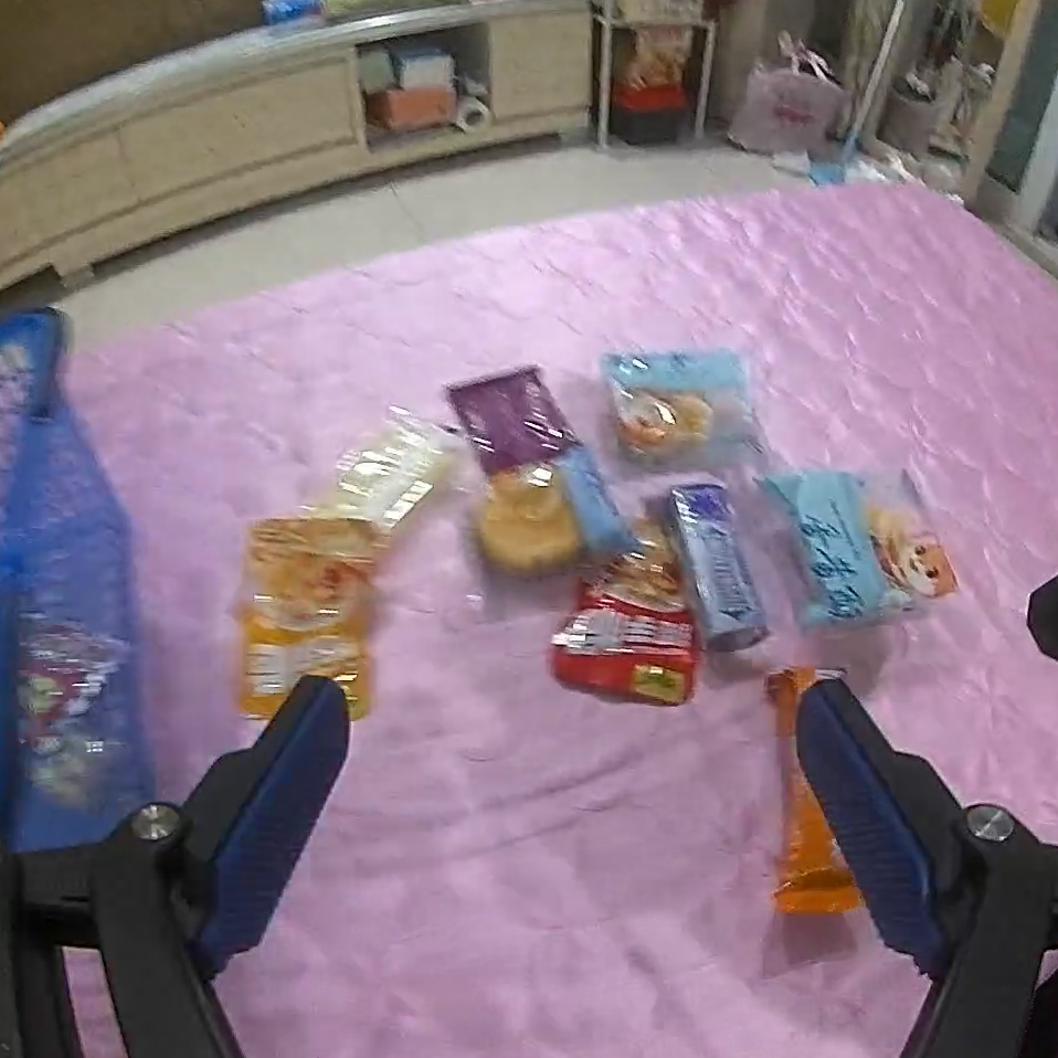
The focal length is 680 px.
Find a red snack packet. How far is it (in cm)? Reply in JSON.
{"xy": [627, 643], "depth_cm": 27.6}
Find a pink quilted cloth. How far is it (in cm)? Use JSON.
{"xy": [530, 966], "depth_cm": 19.6}
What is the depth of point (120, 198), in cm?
117.0
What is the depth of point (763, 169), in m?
1.556
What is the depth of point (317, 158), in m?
1.346
